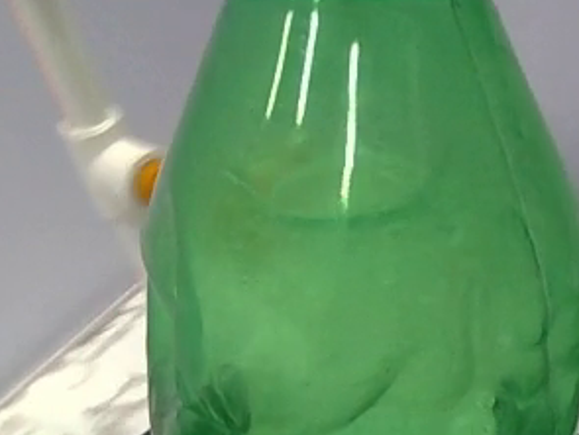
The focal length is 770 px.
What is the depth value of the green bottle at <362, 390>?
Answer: 7.4 cm
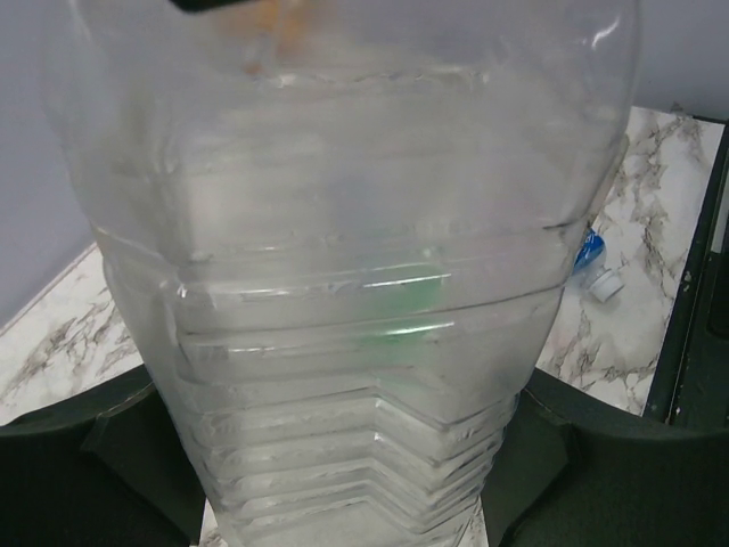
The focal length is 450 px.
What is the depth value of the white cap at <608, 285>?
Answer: 47.2 cm
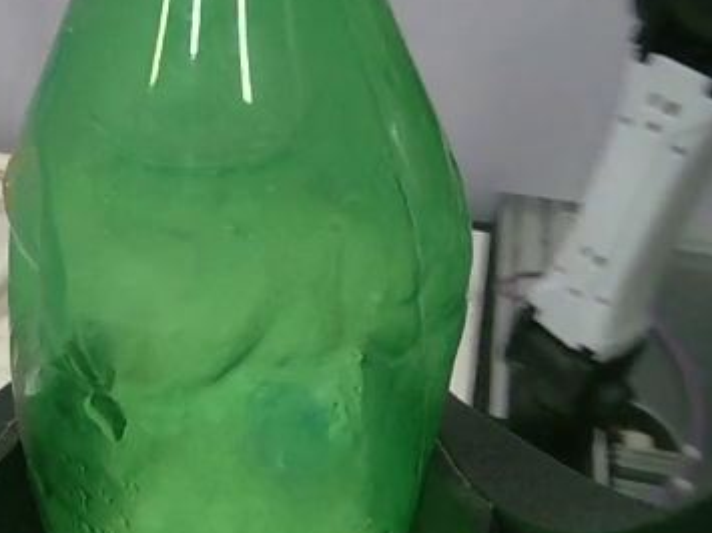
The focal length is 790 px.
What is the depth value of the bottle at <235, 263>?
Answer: 7.2 cm
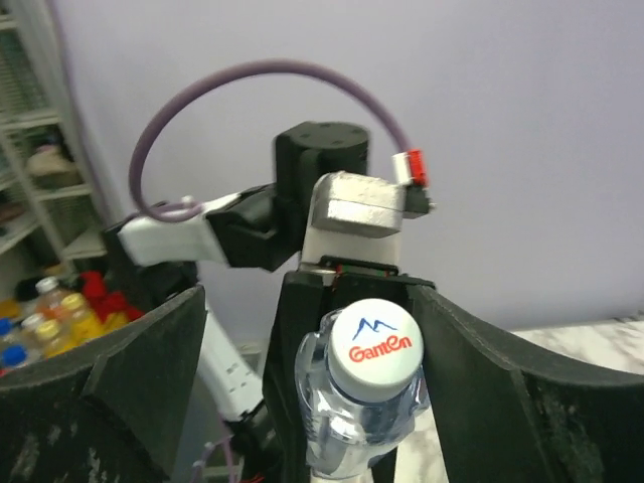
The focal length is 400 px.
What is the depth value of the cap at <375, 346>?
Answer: 12.5 cm
